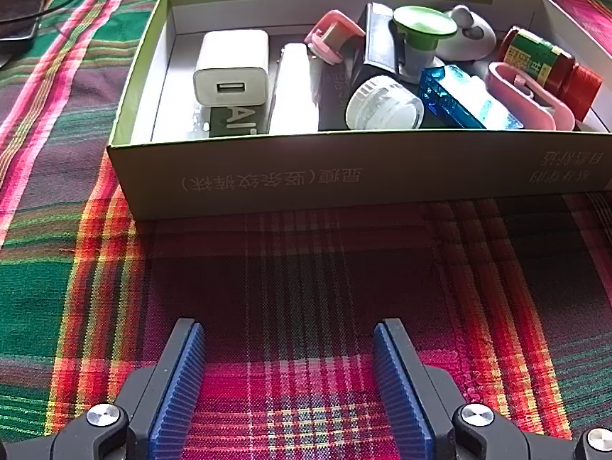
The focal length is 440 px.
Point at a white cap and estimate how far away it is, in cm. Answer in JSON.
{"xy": [383, 102], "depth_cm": 15.5}
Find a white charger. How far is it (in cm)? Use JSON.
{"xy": [229, 77], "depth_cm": 18.1}
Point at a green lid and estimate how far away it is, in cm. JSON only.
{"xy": [422, 25], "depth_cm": 18.8}
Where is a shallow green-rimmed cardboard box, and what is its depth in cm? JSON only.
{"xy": [170, 173], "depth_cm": 13.6}
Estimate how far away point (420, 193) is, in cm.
15.3
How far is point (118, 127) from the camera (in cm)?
13.6
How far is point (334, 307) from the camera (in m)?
0.134
